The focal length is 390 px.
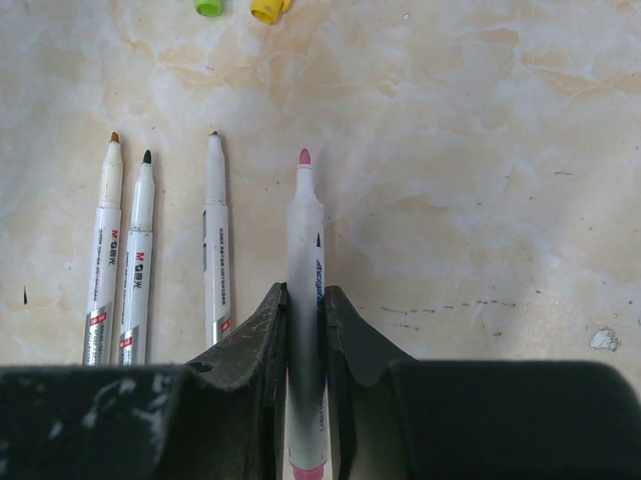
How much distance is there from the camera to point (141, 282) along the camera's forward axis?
0.165m

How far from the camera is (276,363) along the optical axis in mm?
91

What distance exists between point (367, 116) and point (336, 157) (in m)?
0.020

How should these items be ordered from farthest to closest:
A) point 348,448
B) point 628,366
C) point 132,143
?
1. point 132,143
2. point 628,366
3. point 348,448

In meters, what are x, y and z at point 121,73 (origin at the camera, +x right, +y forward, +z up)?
(-0.089, 0.174, 0.076)

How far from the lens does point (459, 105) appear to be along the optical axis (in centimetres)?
14.8

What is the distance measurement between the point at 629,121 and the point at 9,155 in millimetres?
263

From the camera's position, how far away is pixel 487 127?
14.6 cm

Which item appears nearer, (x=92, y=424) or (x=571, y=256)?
(x=92, y=424)

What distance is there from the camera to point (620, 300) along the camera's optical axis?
138mm

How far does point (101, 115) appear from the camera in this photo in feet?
0.579

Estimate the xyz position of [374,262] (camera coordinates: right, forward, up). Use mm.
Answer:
(21, 154, -8)

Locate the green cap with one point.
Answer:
(208, 7)

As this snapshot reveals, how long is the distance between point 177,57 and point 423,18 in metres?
0.104

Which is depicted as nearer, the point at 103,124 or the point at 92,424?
the point at 92,424

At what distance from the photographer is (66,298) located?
0.592ft

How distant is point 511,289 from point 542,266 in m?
0.014

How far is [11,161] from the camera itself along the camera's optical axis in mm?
186
